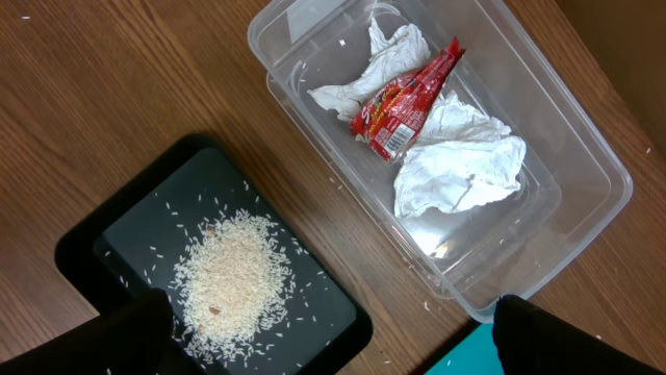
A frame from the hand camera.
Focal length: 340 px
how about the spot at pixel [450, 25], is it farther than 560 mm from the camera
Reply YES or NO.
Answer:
NO.
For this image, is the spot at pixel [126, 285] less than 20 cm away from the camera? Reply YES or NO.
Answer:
NO.
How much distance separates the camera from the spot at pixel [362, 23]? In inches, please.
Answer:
14
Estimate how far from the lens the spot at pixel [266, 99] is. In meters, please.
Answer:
0.36
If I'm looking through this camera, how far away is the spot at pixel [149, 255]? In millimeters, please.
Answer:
348
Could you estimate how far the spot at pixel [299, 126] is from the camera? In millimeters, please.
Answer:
362
